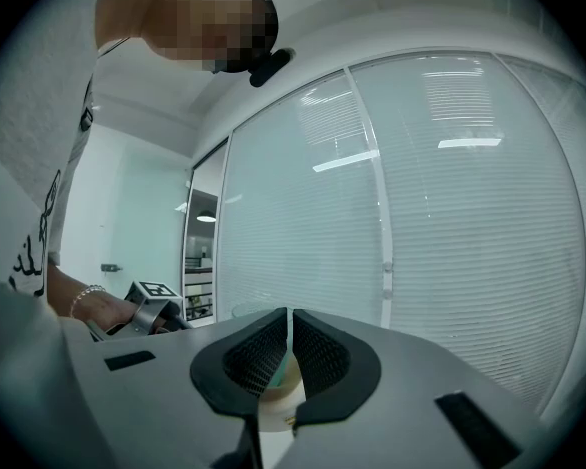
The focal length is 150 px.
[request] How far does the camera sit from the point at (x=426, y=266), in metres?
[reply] The point at (x=426, y=266) sits about 0.439 metres away.
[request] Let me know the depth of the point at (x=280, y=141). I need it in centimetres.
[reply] 90.0 centimetres from the camera.
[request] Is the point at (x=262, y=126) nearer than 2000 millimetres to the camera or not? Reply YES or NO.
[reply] YES
